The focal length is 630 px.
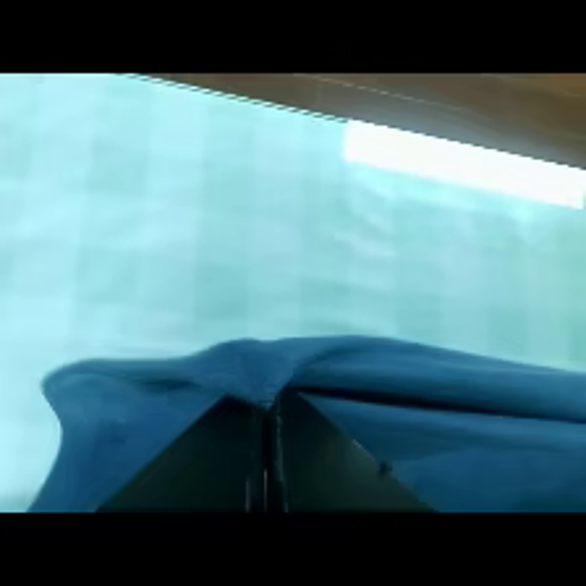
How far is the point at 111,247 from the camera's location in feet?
1.376

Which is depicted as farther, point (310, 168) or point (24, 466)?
point (310, 168)

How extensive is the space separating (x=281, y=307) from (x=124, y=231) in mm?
119

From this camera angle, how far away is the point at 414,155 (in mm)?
510

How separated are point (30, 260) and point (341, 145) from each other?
24.8 cm

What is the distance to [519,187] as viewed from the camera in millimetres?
535

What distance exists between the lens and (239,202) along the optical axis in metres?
0.455

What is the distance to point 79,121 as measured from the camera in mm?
438

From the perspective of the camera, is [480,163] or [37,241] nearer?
[37,241]

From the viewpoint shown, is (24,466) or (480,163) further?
(480,163)

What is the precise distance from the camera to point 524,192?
0.534 metres

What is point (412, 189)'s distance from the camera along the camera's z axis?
501 millimetres

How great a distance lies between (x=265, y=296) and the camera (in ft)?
1.443

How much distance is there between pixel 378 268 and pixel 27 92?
0.908 feet

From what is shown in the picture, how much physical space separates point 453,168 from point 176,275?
0.826ft

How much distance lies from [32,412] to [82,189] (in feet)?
0.495

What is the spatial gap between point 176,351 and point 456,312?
216 millimetres

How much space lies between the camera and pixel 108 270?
415 millimetres

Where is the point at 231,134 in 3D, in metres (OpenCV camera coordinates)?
(-0.031, -0.125, 0.468)

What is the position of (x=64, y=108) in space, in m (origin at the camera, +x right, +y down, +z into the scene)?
(-0.146, -0.136, 0.438)

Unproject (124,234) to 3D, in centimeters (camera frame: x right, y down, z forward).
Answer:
(-10.0, -4.7, 42.4)
